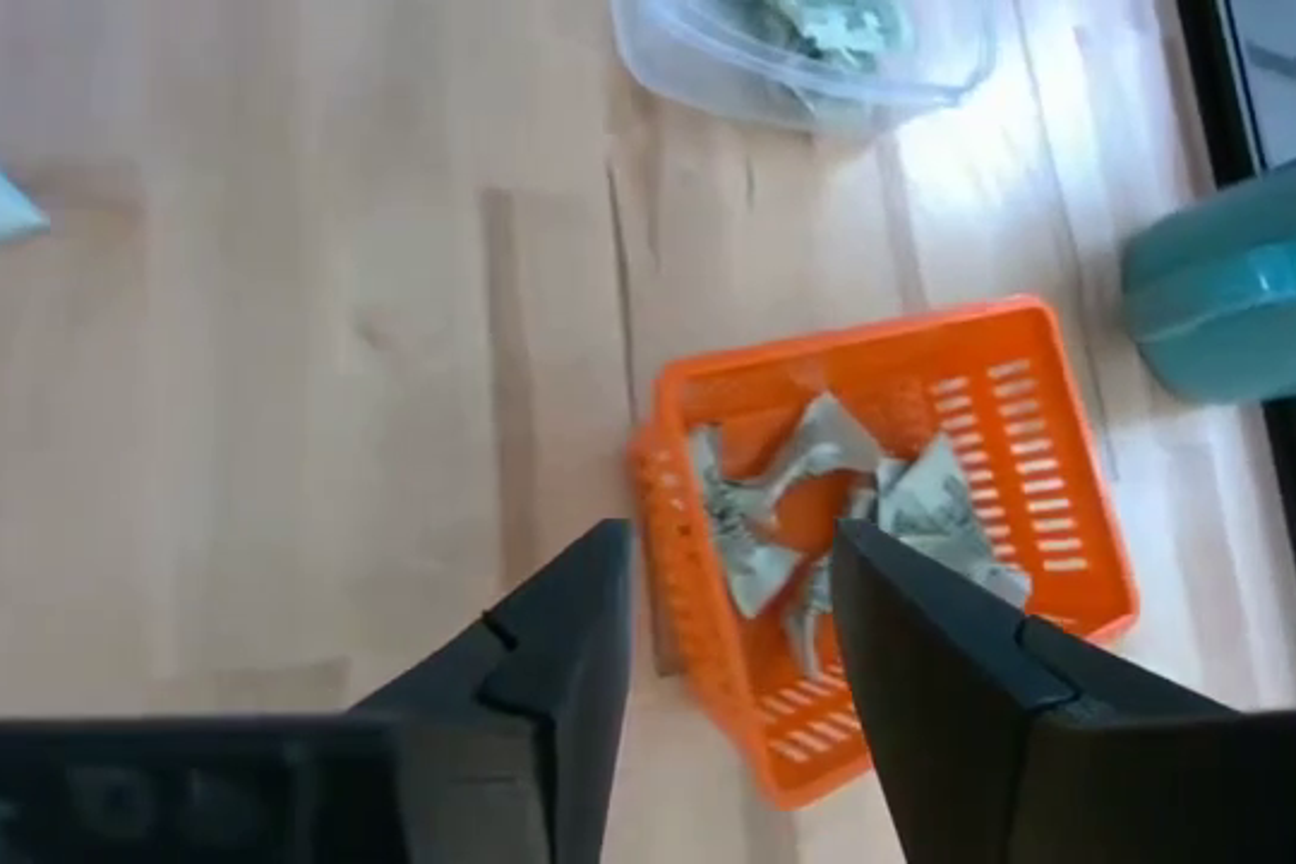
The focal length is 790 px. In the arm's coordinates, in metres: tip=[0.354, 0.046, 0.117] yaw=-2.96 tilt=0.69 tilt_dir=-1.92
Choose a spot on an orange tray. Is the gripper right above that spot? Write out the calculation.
Orange tray: pixel (958, 370)
Spot straight below the gripper: (536, 582)
Error right in the image: about 0.148 m
Error up in the image: about 0.076 m
Image right, in the arm's axes = (cos(yaw), sin(yaw)) = (cos(-2.96), sin(-2.96)) = (-0.984, -0.181)
Image up, in the arm's axes = (-sin(yaw), cos(yaw)) = (0.181, -0.984)
Move = error right * image right + error up * image up = 0.148 * (-0.984, -0.181) + 0.076 * (0.181, -0.984) = (-0.132, -0.102) m
Target = tip + move = (0.354, 0.046) + (-0.132, -0.102) = (0.222, -0.056) m
Length of the move = sqrt((-0.132)^2 + (-0.102)^2) = 0.167 m
Lined up (within 0.02 m)? 0.167 >= 0.02, so no
